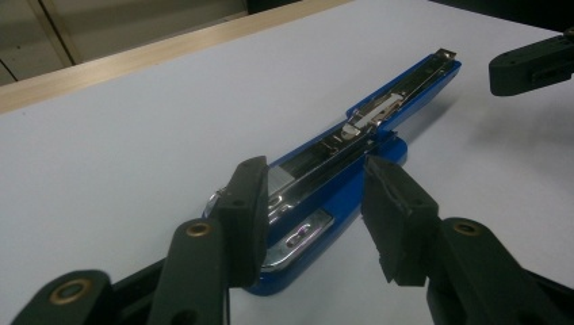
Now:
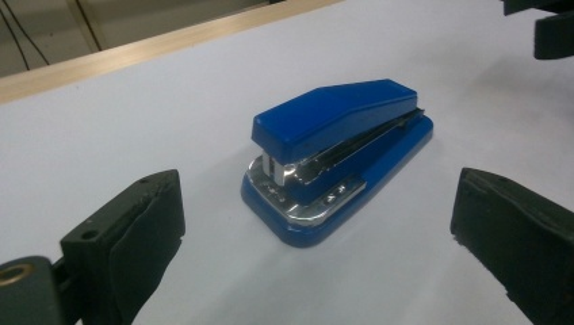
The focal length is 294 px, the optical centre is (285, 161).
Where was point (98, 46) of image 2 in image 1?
[70, 59]
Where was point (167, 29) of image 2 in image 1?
[143, 40]
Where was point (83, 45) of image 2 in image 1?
[54, 57]
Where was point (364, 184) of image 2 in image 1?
[333, 220]
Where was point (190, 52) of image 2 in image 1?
[154, 71]
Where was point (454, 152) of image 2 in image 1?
[428, 176]
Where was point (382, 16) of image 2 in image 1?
[355, 30]
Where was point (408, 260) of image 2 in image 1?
[381, 304]
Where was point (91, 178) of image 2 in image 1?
[31, 220]
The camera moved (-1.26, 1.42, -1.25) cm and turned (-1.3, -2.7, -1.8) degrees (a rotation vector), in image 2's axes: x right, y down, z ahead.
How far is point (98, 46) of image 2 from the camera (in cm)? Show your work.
In image 1: (70, 59)
Lens distortion: small
Corrected for the turn = (70, 59) rotated by (1.3, 2.7, 1.8) degrees = (92, 49)
Shift in x = 92 - 98 = -6 px, too small to triangulate
Depth ≈ 117.5 cm
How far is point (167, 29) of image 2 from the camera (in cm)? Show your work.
In image 1: (143, 40)
Lens distortion: small
Corrected for the turn = (143, 40) rotated by (1.3, 2.7, 1.8) degrees = (162, 31)
Shift in x = 162 - 167 = -5 px, too small to triangulate
Depth ≈ 132.6 cm
